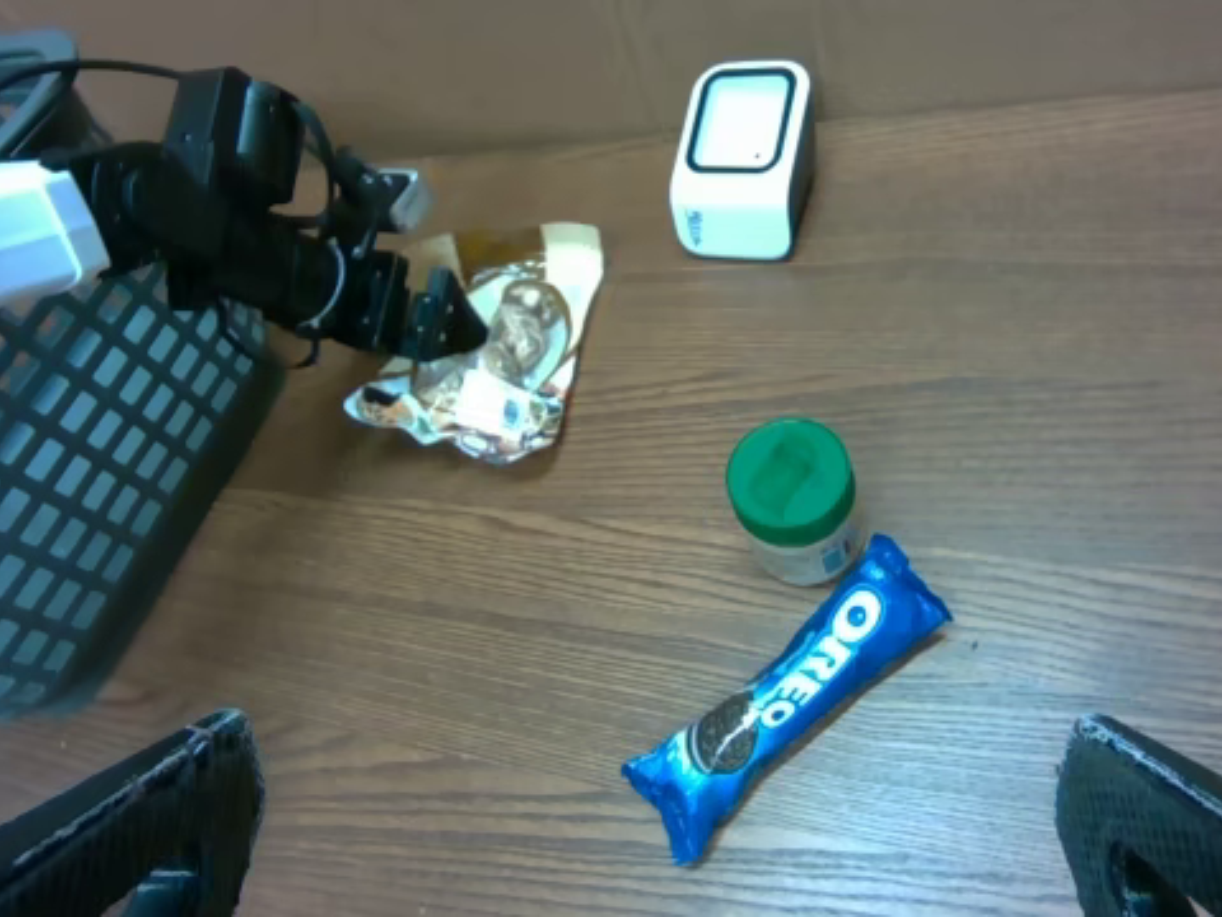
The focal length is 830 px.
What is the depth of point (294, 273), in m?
0.502
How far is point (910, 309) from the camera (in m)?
0.561
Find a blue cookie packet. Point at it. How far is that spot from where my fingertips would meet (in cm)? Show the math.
Where the fingertips would meet: at (652, 757), depth ≈ 9.5 cm
Blue cookie packet: at (879, 615), depth ≈ 42.5 cm
Forward = object depth − fingertip depth = 42.5 − 9.5 = 33.0 cm
Right of the fingertips ≈ 11.6 cm
Down from the fingertips ≈ 4.8 cm
Total distance = √(forward² + right² + down²) = √(33.0² + 11.6² + 4.8²) = 35.3 cm
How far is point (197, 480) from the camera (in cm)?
63.8
